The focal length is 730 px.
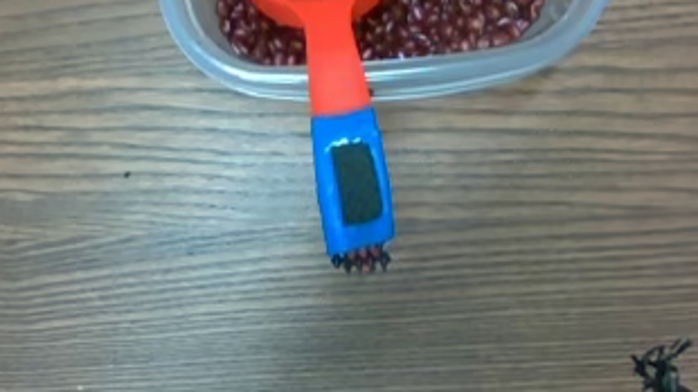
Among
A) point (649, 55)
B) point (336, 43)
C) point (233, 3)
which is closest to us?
point (336, 43)

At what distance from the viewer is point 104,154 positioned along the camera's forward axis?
324 mm

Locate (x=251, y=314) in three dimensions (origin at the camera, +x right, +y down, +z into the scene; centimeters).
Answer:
(-4.4, 5.2, 32.8)

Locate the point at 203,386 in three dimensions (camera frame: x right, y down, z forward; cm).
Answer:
(-6.6, 8.5, 32.9)

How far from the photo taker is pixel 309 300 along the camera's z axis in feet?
1.074

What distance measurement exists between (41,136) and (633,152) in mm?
263

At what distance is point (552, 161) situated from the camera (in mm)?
325

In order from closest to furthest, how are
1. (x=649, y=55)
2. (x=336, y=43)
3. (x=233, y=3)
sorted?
1. (x=336, y=43)
2. (x=233, y=3)
3. (x=649, y=55)

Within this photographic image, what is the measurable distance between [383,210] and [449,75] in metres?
0.055

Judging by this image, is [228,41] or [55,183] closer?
[228,41]

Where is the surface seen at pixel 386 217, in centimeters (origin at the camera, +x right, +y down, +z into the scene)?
(1.1, 0.6, 23.4)

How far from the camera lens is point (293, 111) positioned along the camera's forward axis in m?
0.324

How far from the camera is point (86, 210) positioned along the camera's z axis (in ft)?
1.067

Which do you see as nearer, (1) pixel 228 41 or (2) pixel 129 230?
(1) pixel 228 41

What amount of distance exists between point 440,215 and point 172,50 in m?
0.140

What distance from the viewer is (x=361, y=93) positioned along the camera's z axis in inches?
9.55

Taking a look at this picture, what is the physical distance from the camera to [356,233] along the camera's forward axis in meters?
0.233

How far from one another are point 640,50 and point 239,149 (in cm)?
17.9

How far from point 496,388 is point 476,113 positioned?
0.120 meters

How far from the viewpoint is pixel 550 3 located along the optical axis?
0.280m

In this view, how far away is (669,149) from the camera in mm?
325

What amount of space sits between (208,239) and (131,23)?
104 mm
